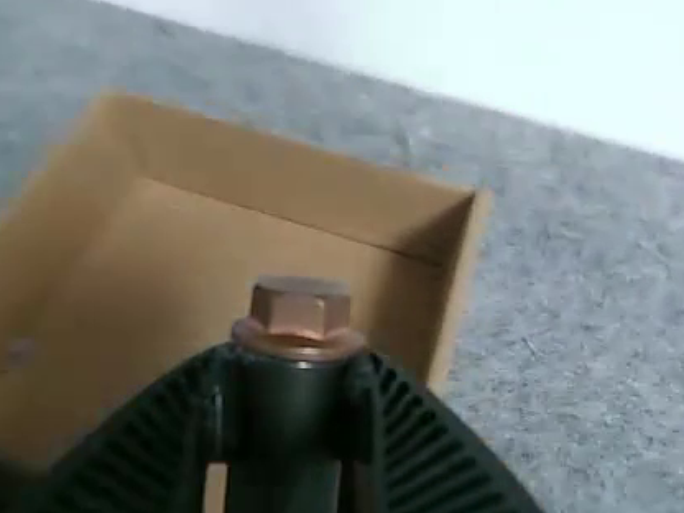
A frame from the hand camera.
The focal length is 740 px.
[request] Pixel (617, 326) is how far from the camera? Measure in centimeters.
[reply] 28.4 centimeters.
[request] Can you tell me whether pixel (564, 119) or pixel (374, 239) is closer to the camera?
[reply] Pixel (374, 239).
[request] Work out how far pixel (596, 443) is from the camera's viewpoint. Measure in centimeters.
[reply] 25.6 centimeters.
[request] Which lies at a shorter distance from the camera: pixel (395, 311) or pixel (260, 492)?
[reply] Pixel (260, 492).
[request] How far is pixel (564, 119) to pixel (260, 492)? Measure in centimeters.
[reply] 28.0 centimeters.
[request] Pixel (191, 53) is how far from the camera? Measure in centimeters.
[reply] 36.3 centimeters.
